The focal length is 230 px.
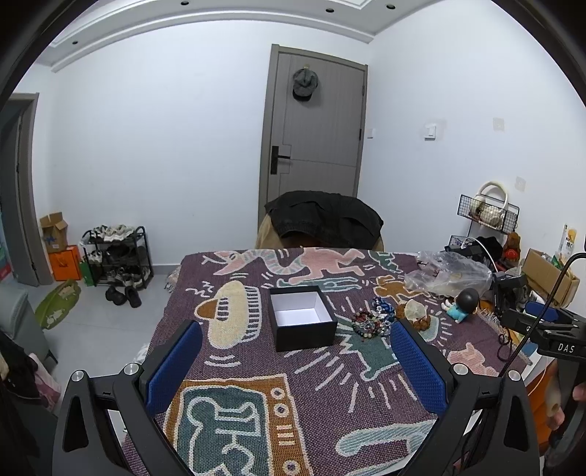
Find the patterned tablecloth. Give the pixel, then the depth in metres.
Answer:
(256, 384), 0.294 metres

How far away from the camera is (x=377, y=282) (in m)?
0.605

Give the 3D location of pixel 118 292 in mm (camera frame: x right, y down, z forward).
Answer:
(-1435, 305, 1401)

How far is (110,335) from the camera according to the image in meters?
1.092

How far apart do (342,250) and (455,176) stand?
825 millimetres

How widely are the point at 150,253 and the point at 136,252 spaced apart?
243mm

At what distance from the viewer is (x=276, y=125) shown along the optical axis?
1.585 metres

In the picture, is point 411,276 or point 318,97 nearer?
point 411,276

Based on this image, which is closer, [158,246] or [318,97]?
[318,97]

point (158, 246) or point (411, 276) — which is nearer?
point (411, 276)

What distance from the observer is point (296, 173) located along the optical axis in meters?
1.796

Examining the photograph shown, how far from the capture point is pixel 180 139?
4.759 feet

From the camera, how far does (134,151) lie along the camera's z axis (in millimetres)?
1364

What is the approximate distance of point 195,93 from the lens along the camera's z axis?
1.315 meters

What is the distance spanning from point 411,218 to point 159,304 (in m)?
1.920

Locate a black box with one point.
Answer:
[303, 318]

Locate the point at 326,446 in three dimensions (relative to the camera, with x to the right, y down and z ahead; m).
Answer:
(0.040, 0.243, 0.208)

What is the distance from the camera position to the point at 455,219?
0.959 meters

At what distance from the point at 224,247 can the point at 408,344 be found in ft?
6.438
